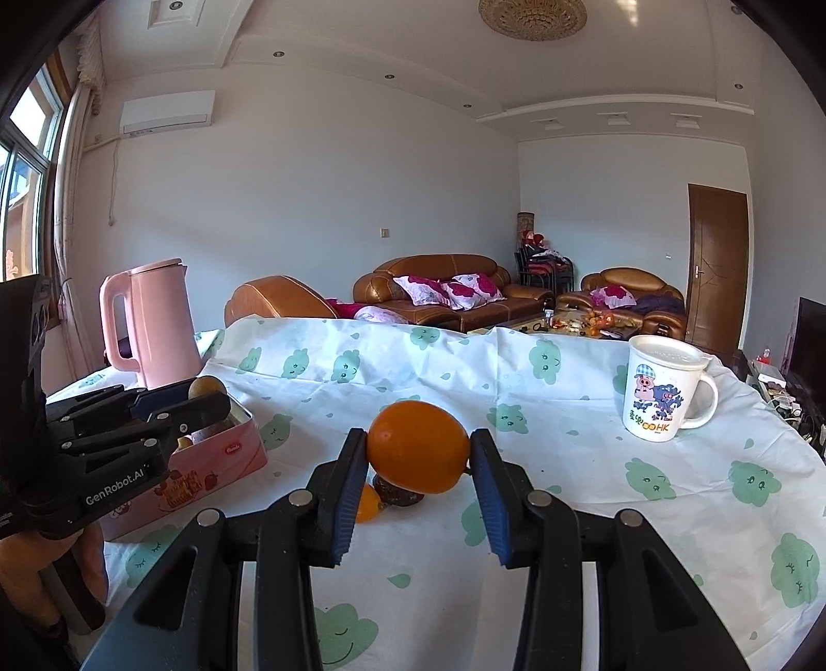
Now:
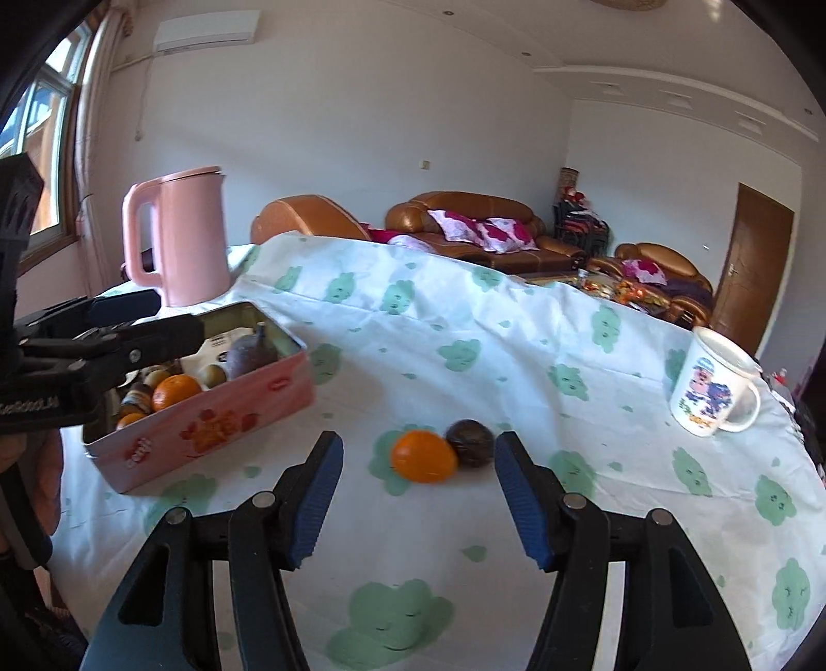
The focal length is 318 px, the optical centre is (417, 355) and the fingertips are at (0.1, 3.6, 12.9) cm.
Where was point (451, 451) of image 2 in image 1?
[376, 495]
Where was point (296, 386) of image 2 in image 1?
[248, 450]
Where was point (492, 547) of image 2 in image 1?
[417, 575]
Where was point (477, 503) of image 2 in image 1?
[404, 536]
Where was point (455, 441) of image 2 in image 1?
[380, 486]
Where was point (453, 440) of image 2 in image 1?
[378, 485]
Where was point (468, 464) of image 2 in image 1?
[393, 503]
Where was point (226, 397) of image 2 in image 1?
[189, 459]
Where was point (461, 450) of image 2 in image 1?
[385, 492]
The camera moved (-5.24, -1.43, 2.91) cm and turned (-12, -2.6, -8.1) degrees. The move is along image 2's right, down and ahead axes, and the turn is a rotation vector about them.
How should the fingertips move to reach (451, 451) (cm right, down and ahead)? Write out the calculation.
Same point in image 1: (376, 495)
Lens distortion: too large to triangulate
Estimated depth: about 19.6 cm
Right of the camera: about 2.2 cm
Down from the camera: about 6.2 cm
From the fingertips = (right, down, depth) - fingertips = (2.2, 6.2, 19.6) - (0.1, 3.6, 12.9) = (2.1, 2.6, 6.7) cm
Is that point where the fingertips would close? no
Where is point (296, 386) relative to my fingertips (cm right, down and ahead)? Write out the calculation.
Same point in image 1: (248, 450)
Lens distortion: too large to triangulate
Estimated depth: about 23.5 cm
Right of the camera: about -9.5 cm
Down from the camera: about 2.4 cm
From the fingertips = (right, down, depth) - fingertips = (-9.5, 2.4, 23.5) - (0.1, 3.6, 12.9) = (-9.6, -1.2, 10.6) cm
Is that point where the fingertips would close? no
